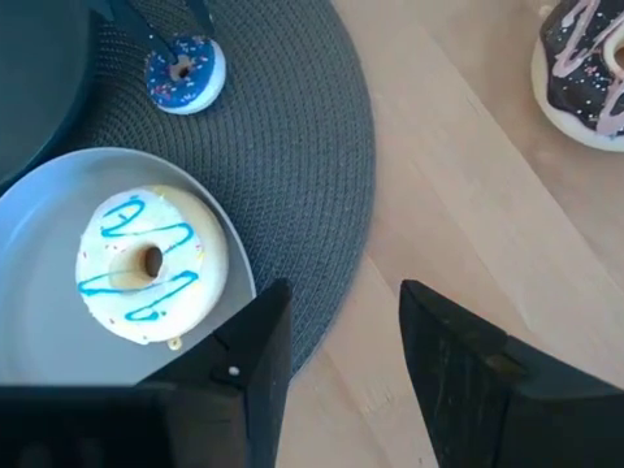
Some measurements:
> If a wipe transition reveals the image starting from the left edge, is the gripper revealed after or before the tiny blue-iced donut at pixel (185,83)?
After
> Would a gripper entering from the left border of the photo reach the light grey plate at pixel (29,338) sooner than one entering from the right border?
Yes
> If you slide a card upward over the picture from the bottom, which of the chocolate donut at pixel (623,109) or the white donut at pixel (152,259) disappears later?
The chocolate donut
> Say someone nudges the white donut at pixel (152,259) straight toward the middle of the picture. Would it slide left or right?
Right
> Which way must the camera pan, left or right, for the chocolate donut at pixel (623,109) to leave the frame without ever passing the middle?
Left
